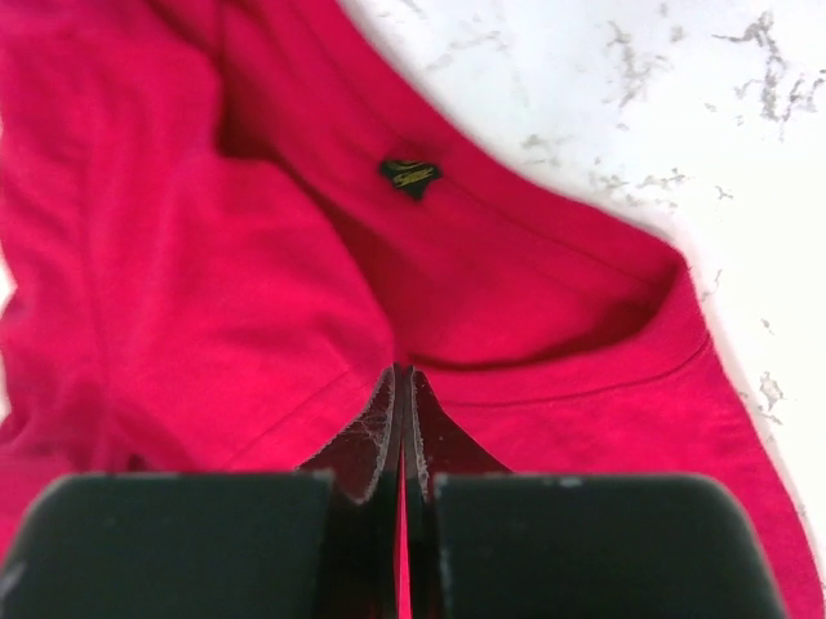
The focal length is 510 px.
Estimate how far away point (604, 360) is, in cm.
15.4
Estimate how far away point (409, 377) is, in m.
0.136
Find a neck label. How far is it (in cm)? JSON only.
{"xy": [411, 176], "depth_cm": 14.9}
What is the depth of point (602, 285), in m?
0.150
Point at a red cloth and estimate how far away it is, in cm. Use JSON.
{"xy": [194, 297], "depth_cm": 19.7}
